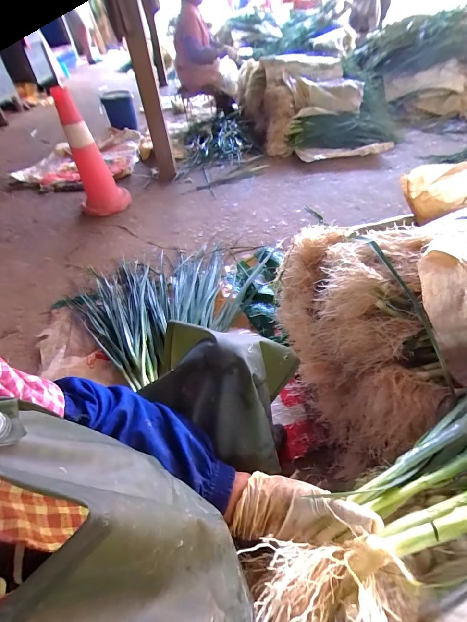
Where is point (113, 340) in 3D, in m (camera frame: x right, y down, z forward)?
(-0.392, 0.095, 1.009)

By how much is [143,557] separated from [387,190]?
182.5 cm

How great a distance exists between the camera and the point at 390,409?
21.04 inches

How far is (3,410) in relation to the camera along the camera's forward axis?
0.654 feet

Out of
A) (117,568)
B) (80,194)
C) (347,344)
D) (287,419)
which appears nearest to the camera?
(117,568)

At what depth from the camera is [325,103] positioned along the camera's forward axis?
230.1cm

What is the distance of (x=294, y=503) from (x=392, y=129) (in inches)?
111.26

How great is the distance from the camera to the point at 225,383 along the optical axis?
389 millimetres

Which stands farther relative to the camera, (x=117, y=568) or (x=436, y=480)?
(x=436, y=480)

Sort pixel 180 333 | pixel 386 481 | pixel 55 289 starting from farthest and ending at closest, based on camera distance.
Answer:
1. pixel 55 289
2. pixel 180 333
3. pixel 386 481

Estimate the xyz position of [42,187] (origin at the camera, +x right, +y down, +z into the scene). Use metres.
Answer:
(-1.242, -0.803, 2.003)

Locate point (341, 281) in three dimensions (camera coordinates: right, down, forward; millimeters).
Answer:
(203, -54, 578)

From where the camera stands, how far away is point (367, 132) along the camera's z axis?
2.270m

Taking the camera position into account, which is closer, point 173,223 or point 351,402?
point 351,402

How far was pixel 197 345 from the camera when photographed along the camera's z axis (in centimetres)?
42.1

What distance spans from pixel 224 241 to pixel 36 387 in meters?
1.212

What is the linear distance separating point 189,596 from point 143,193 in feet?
6.726

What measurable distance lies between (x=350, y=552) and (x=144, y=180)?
2179mm

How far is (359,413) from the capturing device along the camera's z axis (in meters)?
0.620

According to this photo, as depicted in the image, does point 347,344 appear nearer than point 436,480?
No

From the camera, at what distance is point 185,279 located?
1.264 m

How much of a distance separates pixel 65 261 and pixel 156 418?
4.497ft

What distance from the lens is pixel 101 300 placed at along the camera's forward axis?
118.6 cm
